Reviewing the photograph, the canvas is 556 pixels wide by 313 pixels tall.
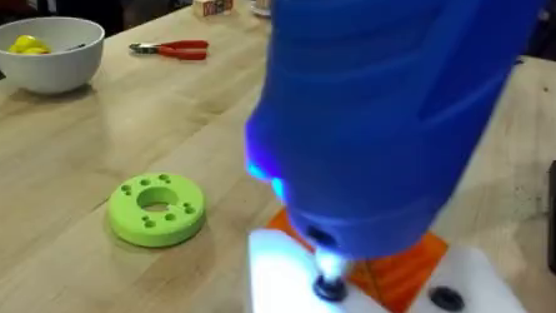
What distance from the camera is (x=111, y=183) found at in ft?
1.489

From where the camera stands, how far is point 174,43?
0.769m

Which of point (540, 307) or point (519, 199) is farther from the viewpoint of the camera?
point (519, 199)

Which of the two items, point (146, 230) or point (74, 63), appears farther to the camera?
point (74, 63)

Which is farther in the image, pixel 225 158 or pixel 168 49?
pixel 168 49

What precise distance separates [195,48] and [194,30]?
0.104m

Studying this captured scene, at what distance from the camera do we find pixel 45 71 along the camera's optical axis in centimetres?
54.5

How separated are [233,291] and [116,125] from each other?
0.961 feet

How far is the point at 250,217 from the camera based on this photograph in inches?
17.04

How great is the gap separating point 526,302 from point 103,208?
14.73 inches

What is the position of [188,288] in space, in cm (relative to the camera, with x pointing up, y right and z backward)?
(-10.5, -7.2, -35.3)

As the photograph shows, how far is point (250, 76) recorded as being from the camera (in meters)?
0.708

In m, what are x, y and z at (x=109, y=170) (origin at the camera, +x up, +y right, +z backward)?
(-0.015, -0.180, -0.470)

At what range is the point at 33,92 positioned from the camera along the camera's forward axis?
1.975ft

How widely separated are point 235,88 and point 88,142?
0.787 feet

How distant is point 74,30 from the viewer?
0.645m

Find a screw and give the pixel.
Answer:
(330, 286)

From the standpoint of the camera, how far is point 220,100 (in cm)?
63.2
